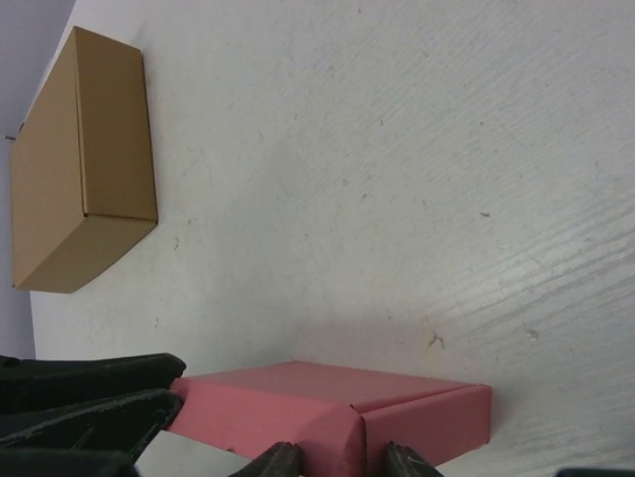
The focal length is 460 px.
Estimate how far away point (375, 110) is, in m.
0.237
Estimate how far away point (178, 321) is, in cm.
38.0
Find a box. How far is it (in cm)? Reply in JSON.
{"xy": [324, 406], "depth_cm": 14.4}
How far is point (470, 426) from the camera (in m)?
0.174
